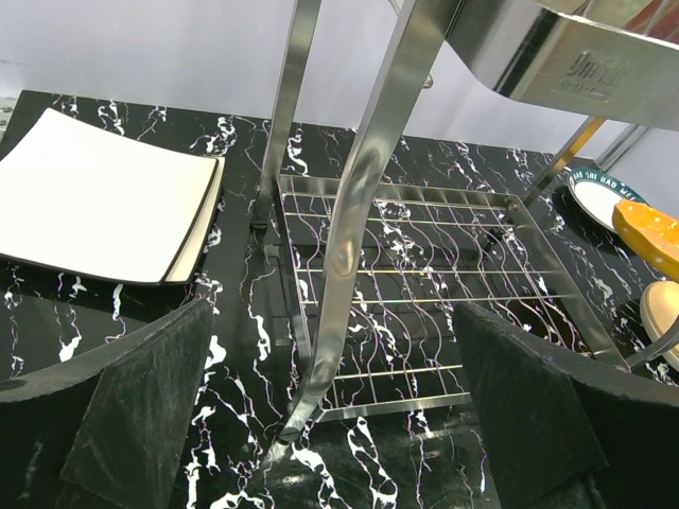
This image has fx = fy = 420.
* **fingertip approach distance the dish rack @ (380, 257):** 28.3 cm
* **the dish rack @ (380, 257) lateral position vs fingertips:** 5.3 cm to the right
